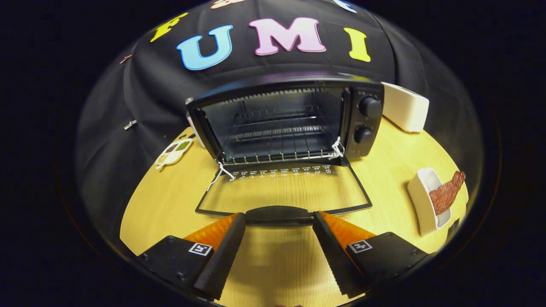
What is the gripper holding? The gripper isn't holding anything.
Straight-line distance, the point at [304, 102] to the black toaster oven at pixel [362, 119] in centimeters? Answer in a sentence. They're about 22.6 cm apart.
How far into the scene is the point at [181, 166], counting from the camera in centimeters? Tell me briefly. About 37.1 cm.
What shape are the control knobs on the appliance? Round
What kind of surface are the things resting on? A light wooden tabletop
